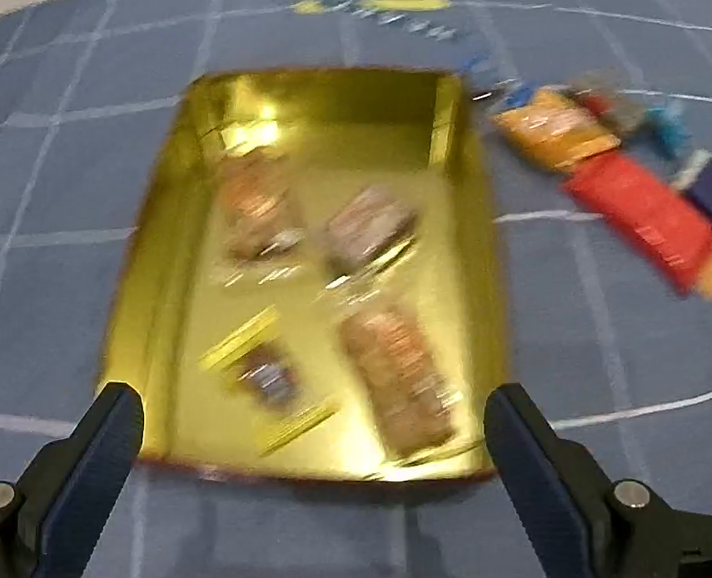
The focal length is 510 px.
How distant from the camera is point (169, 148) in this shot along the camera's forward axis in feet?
0.877

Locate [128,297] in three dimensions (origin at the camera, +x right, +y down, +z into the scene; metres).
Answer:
(-0.107, 0.005, 0.226)

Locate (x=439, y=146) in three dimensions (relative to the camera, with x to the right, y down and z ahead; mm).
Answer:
(56, -93, 328)

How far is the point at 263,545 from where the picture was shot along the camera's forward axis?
0.214 meters

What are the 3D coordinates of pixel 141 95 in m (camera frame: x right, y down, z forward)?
(-0.172, -0.155, 0.366)

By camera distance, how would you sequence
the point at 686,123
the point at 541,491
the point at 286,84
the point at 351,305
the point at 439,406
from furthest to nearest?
the point at 686,123
the point at 286,84
the point at 351,305
the point at 439,406
the point at 541,491

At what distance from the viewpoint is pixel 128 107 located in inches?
14.14

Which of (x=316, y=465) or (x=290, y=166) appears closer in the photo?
(x=316, y=465)

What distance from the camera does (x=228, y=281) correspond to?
0.917 ft

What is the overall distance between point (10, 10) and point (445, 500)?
0.697 metres

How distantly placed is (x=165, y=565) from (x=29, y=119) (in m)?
0.369

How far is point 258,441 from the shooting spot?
238 mm

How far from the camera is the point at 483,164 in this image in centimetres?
26.0

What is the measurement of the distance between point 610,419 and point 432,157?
0.195 metres

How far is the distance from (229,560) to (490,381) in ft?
0.490

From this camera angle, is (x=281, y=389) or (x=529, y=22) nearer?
(x=281, y=389)

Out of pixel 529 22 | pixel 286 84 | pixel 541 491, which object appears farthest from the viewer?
pixel 529 22

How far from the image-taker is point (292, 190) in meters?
0.309

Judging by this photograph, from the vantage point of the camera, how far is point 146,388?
0.797 ft

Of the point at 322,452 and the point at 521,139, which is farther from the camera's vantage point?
the point at 521,139

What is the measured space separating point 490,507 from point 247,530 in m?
0.114

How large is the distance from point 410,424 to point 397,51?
0.297 meters

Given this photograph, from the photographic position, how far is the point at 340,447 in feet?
0.781
